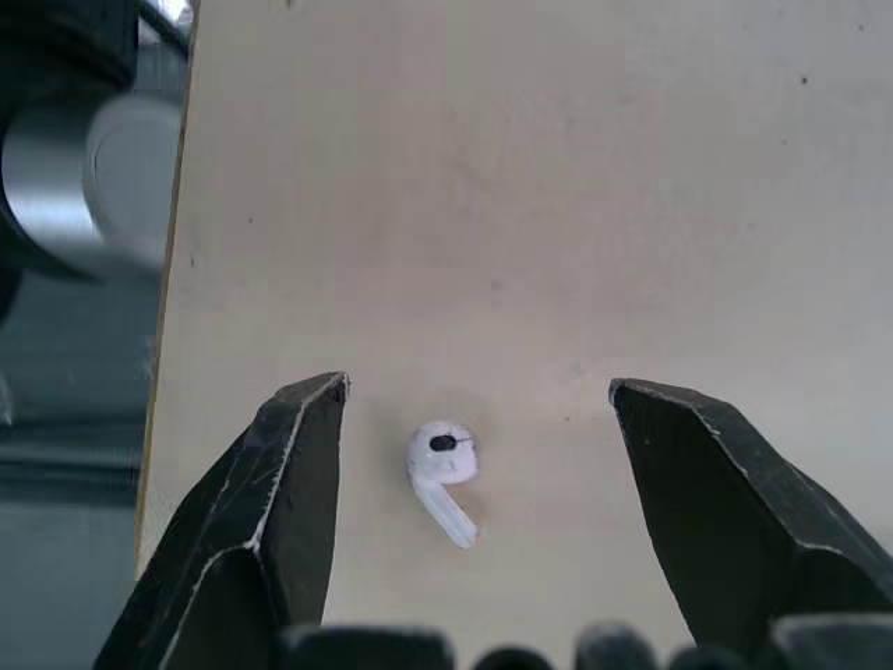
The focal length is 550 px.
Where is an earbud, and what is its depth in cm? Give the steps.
Pixel: (441, 457)
Edge pixels: (441, 422), (441, 525)
Size in the image = 525 - 422 = 103 px
Real size ≈ 2.4 cm
Depth = focal length × real size / size in the image = 550 × 2.4 / 103 = 12.8 cm
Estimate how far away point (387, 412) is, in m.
0.13
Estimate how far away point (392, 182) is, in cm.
13.1
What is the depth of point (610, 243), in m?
0.13
